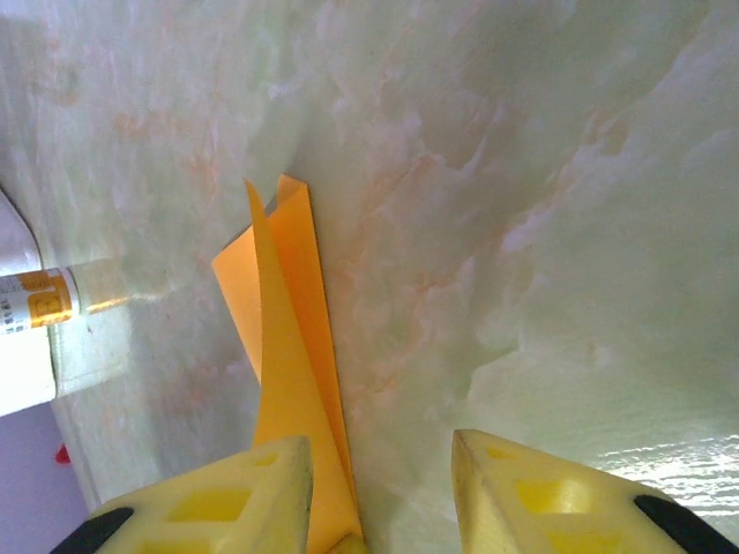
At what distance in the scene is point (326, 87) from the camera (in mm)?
154

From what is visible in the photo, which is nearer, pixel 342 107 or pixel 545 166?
pixel 545 166

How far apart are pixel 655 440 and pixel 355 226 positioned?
107 millimetres

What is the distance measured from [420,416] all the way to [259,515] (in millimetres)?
102

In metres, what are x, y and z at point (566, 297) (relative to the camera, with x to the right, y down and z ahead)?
(0.049, 0.005, 0.115)

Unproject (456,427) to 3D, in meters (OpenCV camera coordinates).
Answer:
(0.028, 0.049, 0.147)

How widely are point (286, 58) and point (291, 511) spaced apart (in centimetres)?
15.0

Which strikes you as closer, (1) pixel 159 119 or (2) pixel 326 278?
(2) pixel 326 278

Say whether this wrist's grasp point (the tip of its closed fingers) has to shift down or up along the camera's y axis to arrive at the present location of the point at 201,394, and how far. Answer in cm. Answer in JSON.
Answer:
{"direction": "down", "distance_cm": 3.5}

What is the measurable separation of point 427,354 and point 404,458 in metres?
0.046

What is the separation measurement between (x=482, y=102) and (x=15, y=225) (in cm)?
53.8

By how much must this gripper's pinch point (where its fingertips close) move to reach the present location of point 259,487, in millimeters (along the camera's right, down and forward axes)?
(-19, -4, -24)

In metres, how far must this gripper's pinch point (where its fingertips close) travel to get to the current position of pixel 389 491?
0.096

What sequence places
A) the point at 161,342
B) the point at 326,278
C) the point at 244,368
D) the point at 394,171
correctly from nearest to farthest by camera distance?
the point at 394,171 → the point at 326,278 → the point at 244,368 → the point at 161,342

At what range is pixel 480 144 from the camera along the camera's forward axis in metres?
0.121

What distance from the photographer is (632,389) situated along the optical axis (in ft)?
0.356

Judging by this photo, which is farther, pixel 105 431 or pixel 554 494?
pixel 105 431

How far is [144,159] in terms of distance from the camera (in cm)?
25.8

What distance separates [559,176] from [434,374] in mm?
73

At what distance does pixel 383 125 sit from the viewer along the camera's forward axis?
14.1 centimetres

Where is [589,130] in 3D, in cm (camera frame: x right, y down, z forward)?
(5.0, -3.4, 10.3)

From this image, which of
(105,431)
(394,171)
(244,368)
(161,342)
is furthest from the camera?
(105,431)

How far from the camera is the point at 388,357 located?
0.161 metres

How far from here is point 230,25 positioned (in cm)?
18.1

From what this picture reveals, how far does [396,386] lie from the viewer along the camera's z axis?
6.36 inches

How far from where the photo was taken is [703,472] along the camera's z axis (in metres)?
0.102

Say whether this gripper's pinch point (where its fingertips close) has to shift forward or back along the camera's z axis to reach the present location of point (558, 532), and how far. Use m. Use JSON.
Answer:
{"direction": "back", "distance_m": 0.035}
